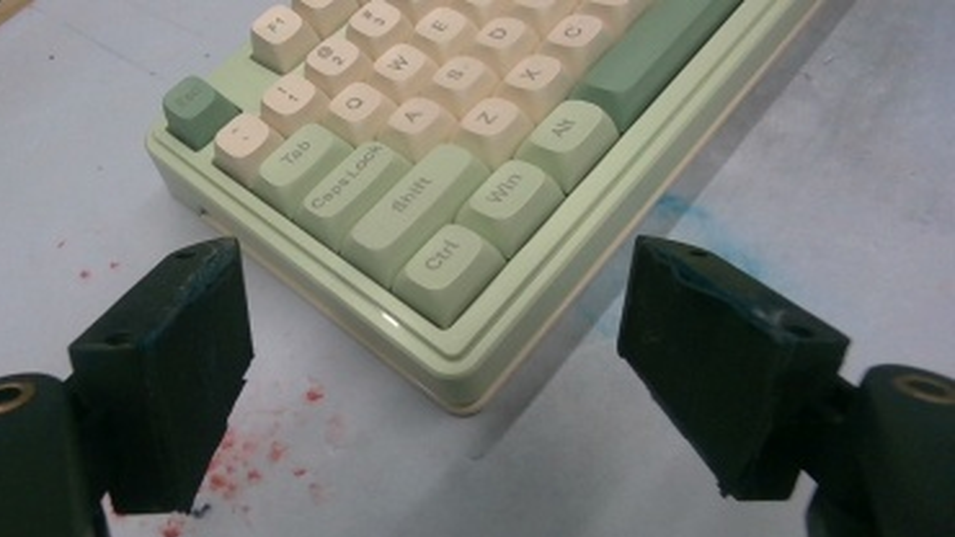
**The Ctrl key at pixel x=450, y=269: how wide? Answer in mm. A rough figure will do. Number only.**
21

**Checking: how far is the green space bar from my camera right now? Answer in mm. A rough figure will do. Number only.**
145

